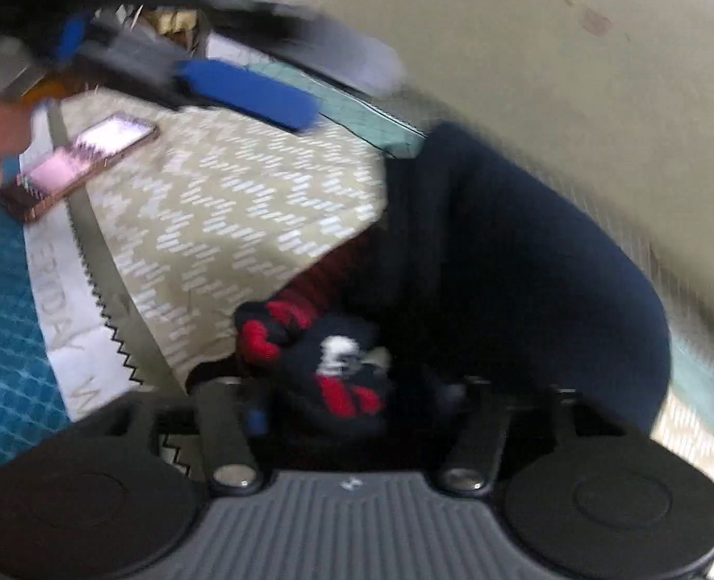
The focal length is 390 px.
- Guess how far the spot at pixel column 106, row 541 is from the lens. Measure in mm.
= 39
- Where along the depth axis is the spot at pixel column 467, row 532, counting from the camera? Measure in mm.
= 49
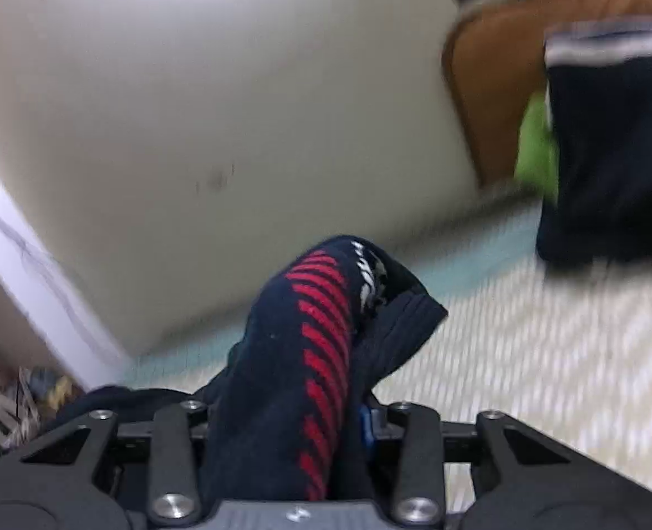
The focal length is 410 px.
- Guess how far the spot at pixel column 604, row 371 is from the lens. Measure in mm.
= 180
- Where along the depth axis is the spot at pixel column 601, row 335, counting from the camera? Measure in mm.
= 199
